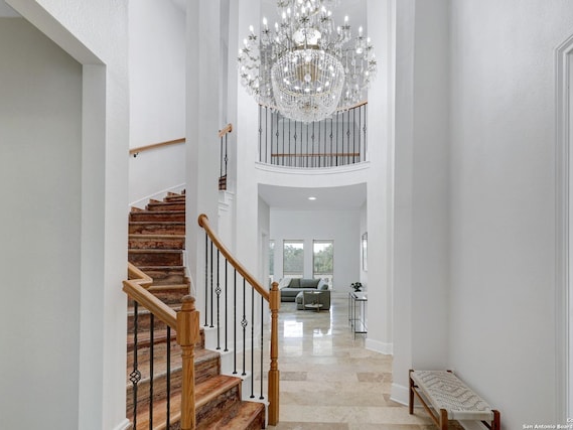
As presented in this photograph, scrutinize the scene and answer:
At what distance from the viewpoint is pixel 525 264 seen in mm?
2459

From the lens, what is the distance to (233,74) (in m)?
6.30

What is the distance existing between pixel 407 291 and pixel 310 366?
76.7 inches

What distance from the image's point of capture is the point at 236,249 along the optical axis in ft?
20.5

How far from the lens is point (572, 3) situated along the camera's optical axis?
2008 mm

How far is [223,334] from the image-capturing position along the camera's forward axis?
5.51 meters

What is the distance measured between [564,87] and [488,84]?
3.15 ft

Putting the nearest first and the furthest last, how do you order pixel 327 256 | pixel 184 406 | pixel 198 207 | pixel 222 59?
pixel 184 406, pixel 198 207, pixel 222 59, pixel 327 256

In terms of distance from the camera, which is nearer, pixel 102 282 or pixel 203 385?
pixel 102 282

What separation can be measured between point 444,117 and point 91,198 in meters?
3.16

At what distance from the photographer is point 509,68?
2703 millimetres

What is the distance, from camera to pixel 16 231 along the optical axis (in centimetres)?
229

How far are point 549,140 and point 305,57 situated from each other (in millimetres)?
3028

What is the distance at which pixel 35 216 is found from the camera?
229cm

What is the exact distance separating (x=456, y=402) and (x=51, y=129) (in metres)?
3.21

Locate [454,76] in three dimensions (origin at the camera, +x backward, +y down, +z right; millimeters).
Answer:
(-3701, -1273, 1541)

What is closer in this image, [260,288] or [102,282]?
[102,282]

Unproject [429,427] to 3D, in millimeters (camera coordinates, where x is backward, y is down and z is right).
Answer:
(-3420, 1799, 1211)

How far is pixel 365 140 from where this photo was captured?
761cm

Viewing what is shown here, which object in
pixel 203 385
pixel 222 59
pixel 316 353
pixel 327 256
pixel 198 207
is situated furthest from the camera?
pixel 327 256

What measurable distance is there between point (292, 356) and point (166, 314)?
3800mm

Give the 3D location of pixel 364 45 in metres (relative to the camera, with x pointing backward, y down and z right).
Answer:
(-4.91, -2.06, 0.94)

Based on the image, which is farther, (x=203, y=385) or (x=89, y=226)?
(x=203, y=385)
